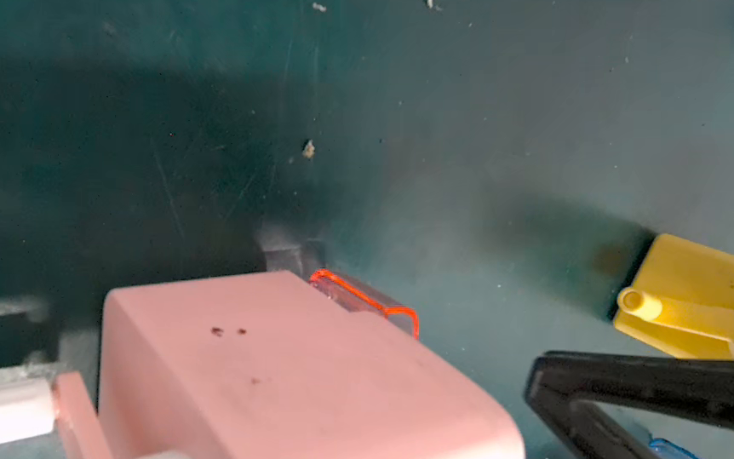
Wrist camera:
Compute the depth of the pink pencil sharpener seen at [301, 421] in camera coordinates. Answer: Depth: 0.09m.
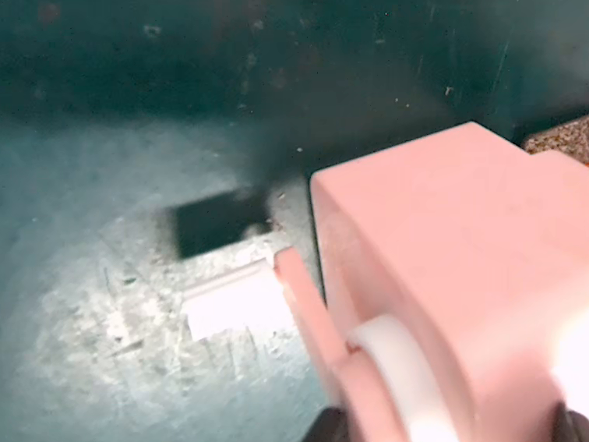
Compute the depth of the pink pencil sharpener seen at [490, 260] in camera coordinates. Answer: Depth: 0.09m.
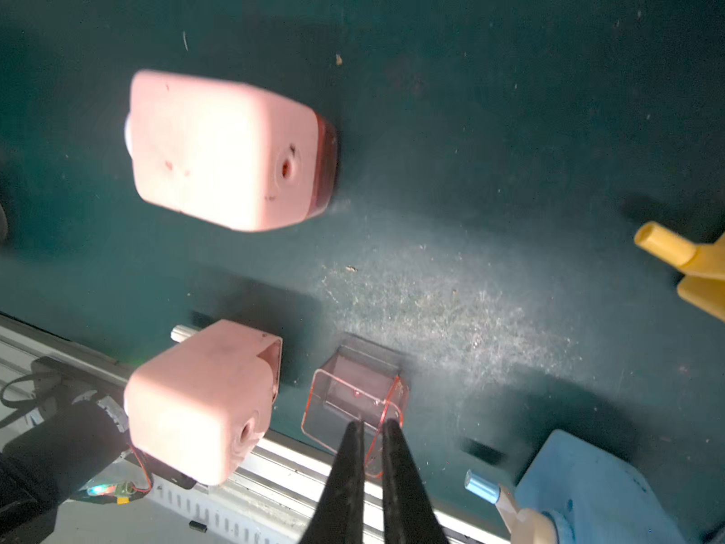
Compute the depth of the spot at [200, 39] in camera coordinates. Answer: Depth: 0.19m.
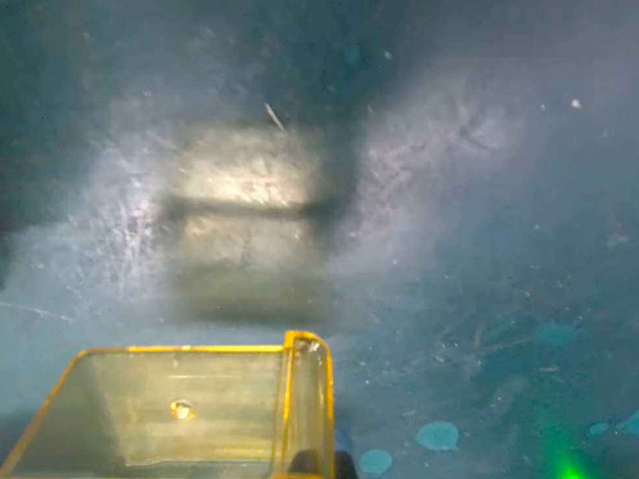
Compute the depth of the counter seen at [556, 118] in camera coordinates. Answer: Depth: 0.10m.
